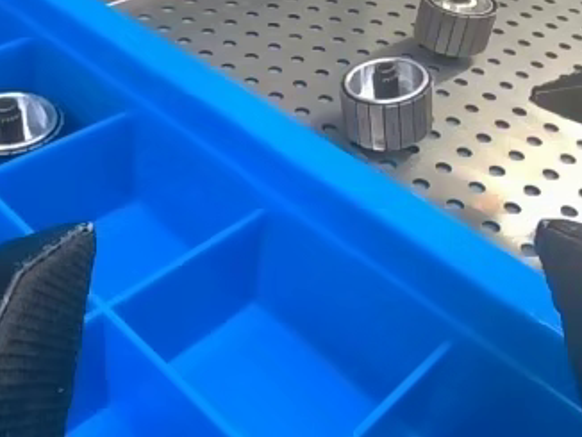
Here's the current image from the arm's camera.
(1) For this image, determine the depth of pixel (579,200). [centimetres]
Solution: 26.9
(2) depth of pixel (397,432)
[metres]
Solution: 0.160
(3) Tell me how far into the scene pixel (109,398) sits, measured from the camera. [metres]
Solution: 0.165
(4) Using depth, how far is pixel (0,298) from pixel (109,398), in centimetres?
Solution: 9.9
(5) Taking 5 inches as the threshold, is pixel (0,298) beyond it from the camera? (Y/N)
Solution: N
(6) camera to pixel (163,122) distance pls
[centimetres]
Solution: 19.8
